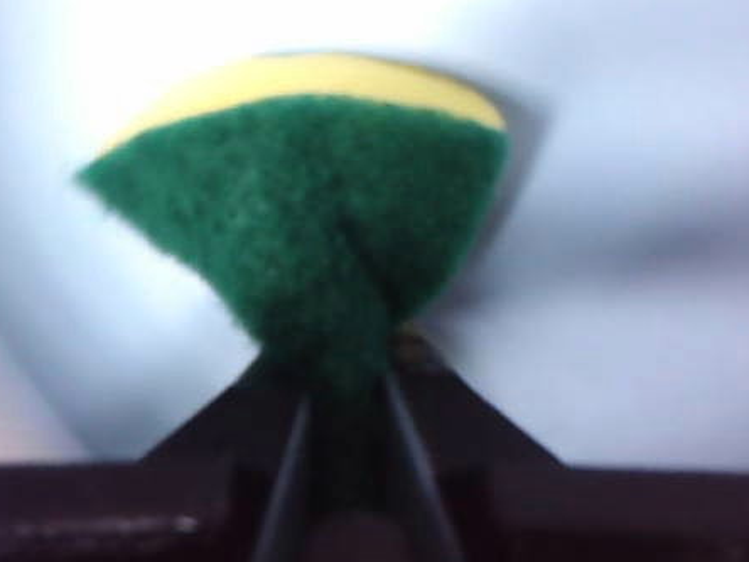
Question: How wide is the sponge where the fingers would close on it?
Answer: 0.054 m

Question: What is the distance between the camera and the sponge?
Answer: 0.117 m

